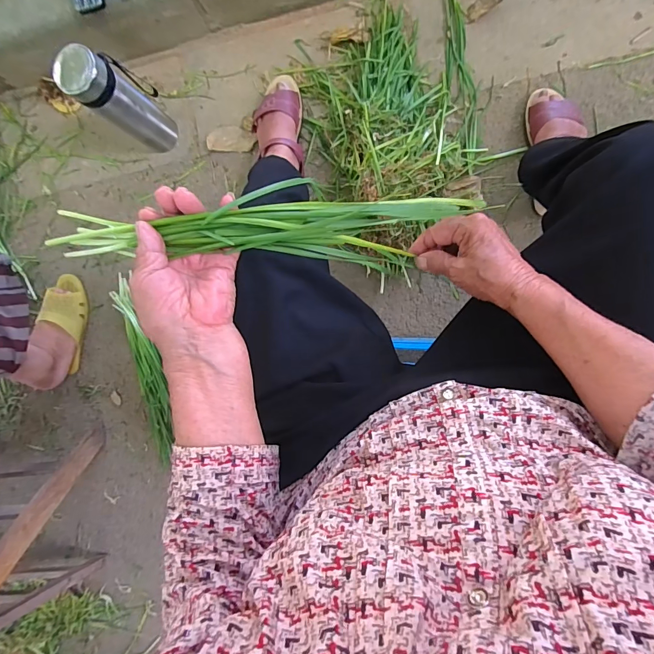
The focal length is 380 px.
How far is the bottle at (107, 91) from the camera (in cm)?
75.2
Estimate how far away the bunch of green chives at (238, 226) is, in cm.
33.9
